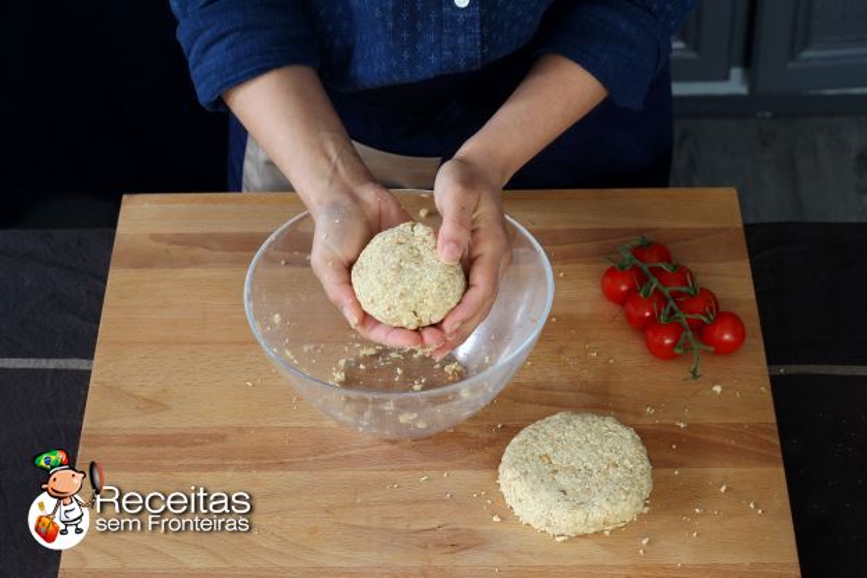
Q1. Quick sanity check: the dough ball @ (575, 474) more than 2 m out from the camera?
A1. no

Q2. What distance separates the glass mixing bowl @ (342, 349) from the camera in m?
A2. about 1.24 m

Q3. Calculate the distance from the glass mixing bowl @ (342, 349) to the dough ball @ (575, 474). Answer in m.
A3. about 0.23 m

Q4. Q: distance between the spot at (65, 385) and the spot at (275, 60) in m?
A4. about 0.35 m

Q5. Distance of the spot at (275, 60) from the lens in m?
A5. about 1.22 m

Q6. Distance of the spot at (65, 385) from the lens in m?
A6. about 1.35 m

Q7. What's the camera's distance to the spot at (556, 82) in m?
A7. about 1.27 m

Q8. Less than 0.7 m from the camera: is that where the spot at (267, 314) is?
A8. no

